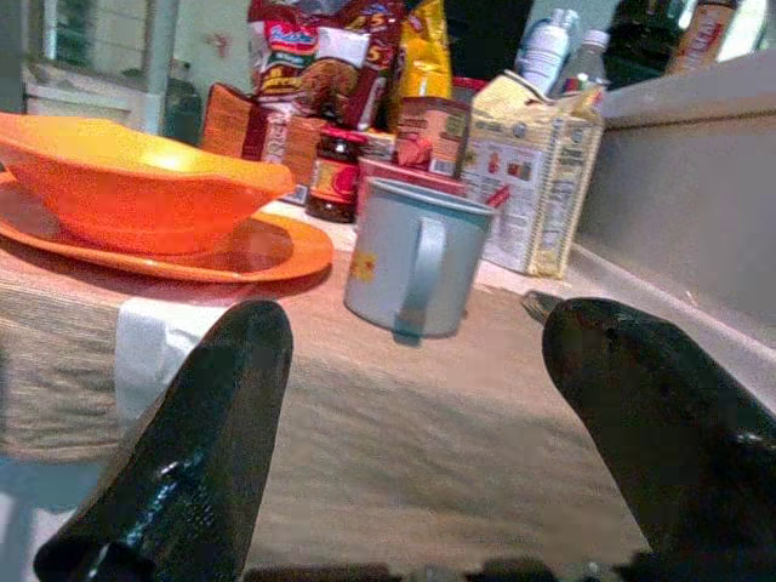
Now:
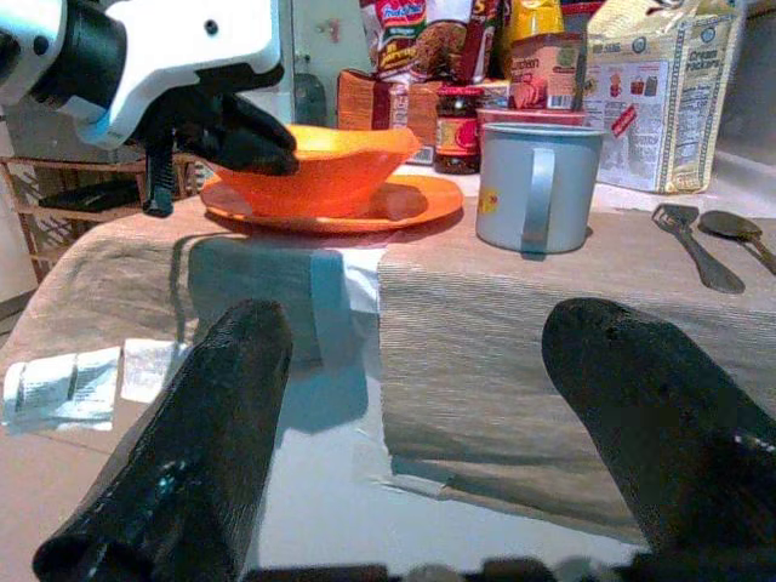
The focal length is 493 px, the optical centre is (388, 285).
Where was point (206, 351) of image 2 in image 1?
on the gripper
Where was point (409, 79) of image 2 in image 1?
[290, 110]
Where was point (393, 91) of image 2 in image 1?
[271, 119]
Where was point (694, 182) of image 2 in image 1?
[552, 268]
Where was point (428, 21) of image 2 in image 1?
[319, 55]
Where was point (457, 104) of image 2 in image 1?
[339, 148]
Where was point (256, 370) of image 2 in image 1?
on the gripper
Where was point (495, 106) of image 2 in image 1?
[377, 157]
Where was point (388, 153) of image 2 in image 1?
[252, 187]
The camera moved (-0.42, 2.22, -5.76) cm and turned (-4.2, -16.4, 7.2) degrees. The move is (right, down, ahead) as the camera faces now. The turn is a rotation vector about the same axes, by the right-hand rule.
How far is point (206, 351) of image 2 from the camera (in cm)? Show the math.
Match in image 1: it moves with the camera, so can't triangulate
Depth ≈ 7.7 cm
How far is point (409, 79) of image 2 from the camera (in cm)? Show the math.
Match in image 1: (290, 110)
Lens distortion: small
Corrected for the turn = (290, 110) rotated by (4.2, 16.4, -7.2) degrees = (408, 77)
Parallax in y = 77 − 79 = -2 px, too small to triangulate
Depth ≈ 65.9 cm
